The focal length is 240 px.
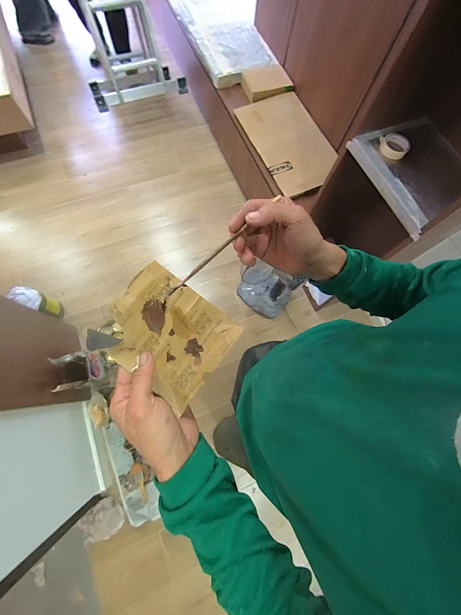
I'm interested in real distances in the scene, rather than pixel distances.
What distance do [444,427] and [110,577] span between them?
154.5 cm

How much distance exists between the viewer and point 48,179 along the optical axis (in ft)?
5.66

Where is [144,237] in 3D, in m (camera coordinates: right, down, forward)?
(-0.566, -0.457, 1.594)

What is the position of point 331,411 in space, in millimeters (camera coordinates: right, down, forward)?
(116, 119, 281)

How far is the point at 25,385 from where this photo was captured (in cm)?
89.1

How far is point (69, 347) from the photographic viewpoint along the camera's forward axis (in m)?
1.15

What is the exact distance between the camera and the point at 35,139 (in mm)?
1689

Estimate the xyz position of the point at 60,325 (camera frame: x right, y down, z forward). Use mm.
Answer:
(-800, 84, 1147)

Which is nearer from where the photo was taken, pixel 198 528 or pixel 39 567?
pixel 198 528

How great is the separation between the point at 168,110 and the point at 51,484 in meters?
2.44

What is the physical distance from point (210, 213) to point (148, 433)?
1.68 m

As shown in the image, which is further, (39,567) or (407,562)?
(39,567)

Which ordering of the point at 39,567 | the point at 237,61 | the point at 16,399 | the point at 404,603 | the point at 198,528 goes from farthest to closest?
1. the point at 237,61
2. the point at 39,567
3. the point at 16,399
4. the point at 198,528
5. the point at 404,603

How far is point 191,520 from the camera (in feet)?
0.77

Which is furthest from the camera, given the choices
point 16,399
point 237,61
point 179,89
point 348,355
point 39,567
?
point 179,89

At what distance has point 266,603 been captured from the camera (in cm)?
23.5

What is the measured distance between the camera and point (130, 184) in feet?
5.60

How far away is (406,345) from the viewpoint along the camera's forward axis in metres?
0.25

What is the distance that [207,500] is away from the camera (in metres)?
0.24

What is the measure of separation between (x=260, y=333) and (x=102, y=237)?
1.18 meters

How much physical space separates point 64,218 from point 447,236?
2.08 metres

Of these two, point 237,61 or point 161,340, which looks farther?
point 237,61

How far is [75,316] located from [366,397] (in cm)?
159.2
